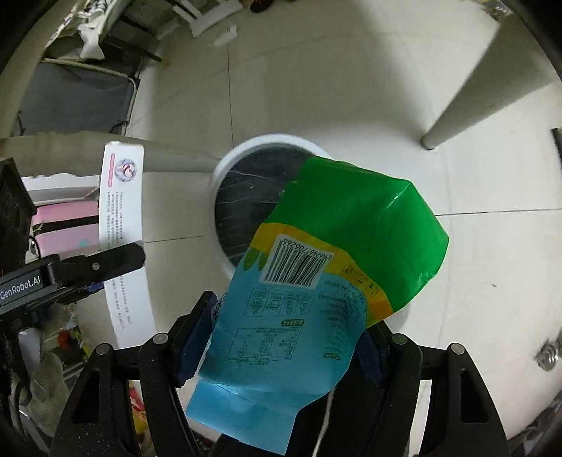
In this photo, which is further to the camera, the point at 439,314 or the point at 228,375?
the point at 439,314

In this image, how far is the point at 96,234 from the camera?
75.9 centimetres

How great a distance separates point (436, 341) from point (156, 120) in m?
1.29

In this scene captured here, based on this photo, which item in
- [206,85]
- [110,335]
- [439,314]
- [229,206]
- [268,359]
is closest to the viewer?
[268,359]

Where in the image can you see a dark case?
[77,95]

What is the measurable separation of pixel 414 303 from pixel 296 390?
1.742 feet

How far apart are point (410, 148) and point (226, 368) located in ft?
1.81

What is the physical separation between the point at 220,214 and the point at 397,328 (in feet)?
1.72

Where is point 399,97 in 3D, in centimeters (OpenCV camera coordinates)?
(30.6, -36.0, 40.2)

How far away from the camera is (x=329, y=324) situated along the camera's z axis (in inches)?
3.09

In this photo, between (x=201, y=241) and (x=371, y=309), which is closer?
(x=371, y=309)

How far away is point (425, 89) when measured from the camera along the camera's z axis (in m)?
0.37

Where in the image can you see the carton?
(121, 211)

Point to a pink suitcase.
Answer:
(63, 225)

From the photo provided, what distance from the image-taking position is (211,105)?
0.60m

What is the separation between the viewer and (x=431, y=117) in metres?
0.38

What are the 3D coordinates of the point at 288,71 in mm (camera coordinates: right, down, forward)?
(26, -490, 495)

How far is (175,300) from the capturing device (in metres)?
0.76

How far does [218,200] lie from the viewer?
1.169 feet

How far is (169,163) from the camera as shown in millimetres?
384
